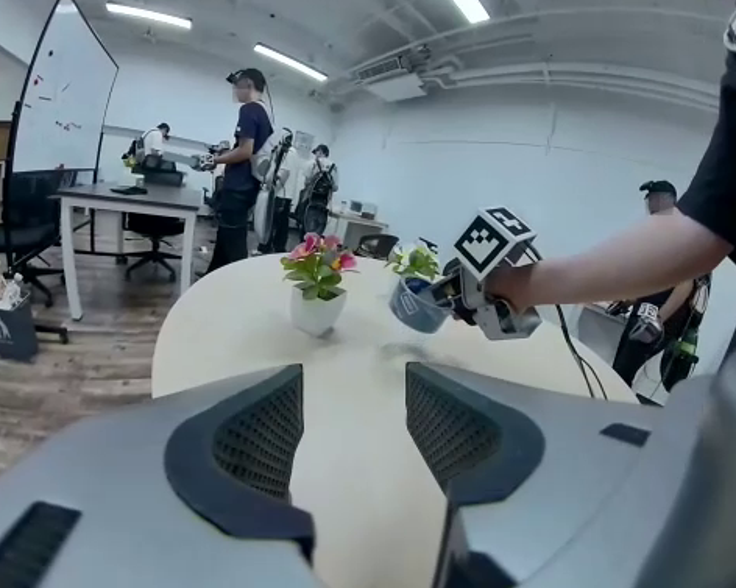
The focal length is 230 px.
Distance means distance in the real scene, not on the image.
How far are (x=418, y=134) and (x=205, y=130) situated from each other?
145.44 inches

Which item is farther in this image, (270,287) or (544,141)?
(544,141)

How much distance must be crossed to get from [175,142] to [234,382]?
4.772 metres

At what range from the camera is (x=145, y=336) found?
1.097 meters

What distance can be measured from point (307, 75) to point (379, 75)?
1.790 m

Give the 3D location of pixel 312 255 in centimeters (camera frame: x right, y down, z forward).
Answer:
(-7.6, -5.2, 31.4)

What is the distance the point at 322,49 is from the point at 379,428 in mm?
4906

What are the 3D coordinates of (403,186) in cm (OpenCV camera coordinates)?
(58.7, -172.6, 354.2)

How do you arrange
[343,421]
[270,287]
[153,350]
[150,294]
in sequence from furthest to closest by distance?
[150,294]
[153,350]
[270,287]
[343,421]

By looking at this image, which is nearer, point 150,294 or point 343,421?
point 343,421

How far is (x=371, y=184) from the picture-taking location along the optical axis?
158.02 inches

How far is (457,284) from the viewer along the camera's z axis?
322 mm

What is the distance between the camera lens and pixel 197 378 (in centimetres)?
22.0

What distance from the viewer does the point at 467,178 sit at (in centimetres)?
279.2

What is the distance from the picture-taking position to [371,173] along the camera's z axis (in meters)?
3.997

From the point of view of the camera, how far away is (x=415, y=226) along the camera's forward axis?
3448mm

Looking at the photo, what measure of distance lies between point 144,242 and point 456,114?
437.7 cm

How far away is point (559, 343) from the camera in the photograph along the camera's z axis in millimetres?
555

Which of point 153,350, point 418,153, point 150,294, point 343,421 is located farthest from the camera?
point 418,153

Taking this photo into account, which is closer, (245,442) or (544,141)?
(245,442)

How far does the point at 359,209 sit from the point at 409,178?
1.027 m

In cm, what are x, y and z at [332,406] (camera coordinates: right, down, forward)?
(-3.7, 12.3, 25.0)

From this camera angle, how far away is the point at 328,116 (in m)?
4.348
